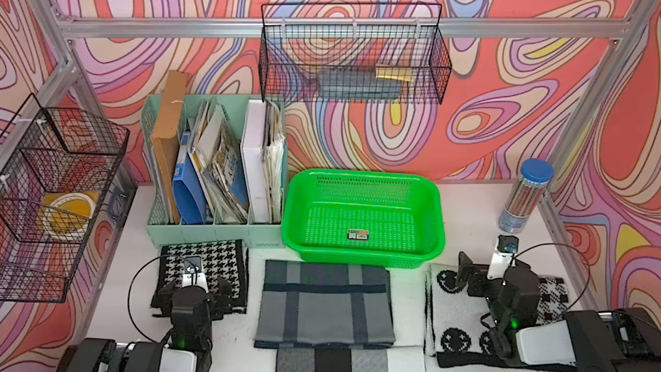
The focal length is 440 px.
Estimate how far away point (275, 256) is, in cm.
106.4
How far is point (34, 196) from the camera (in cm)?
80.8
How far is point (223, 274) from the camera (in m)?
0.99
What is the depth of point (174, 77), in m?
0.99
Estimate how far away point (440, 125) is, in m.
1.13
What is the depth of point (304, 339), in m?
0.90
